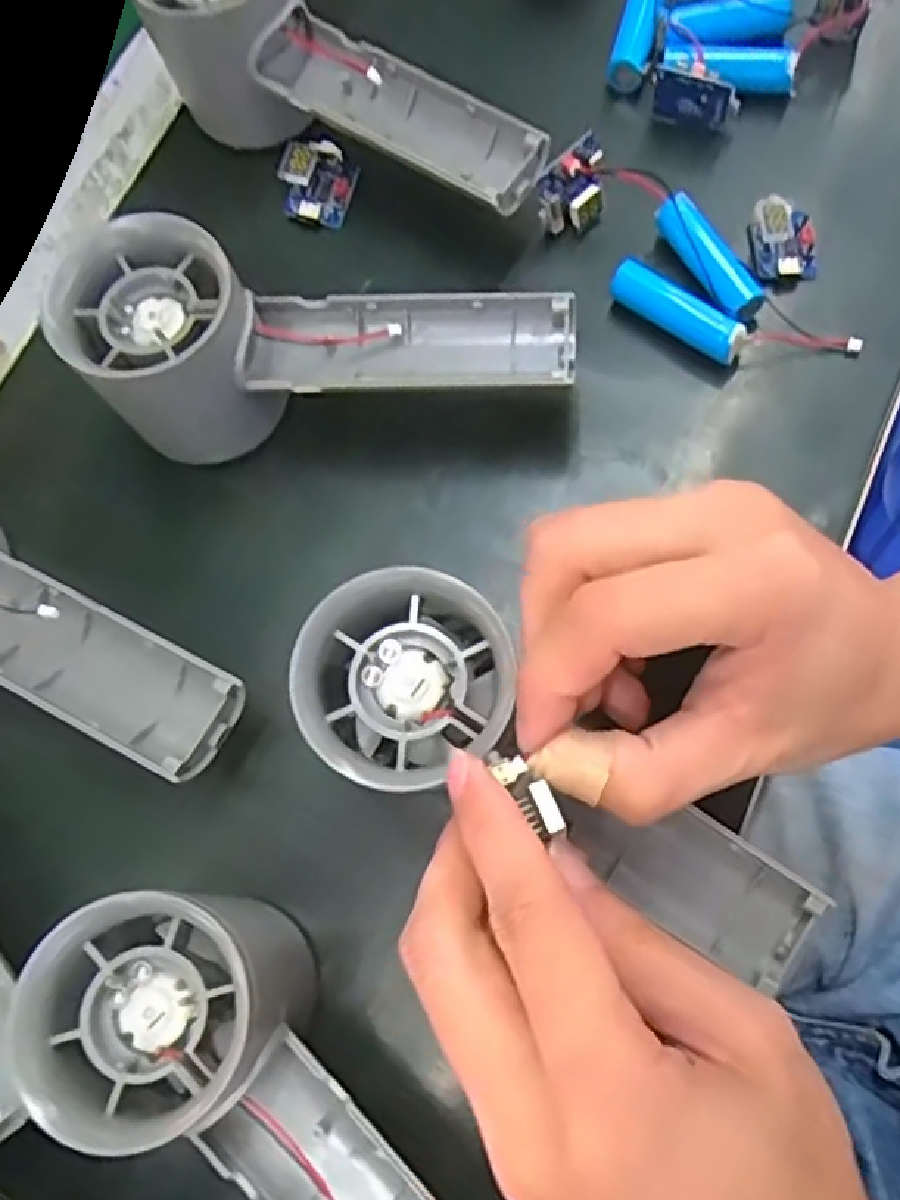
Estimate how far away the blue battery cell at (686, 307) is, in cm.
29.8
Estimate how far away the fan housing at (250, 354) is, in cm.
27.4
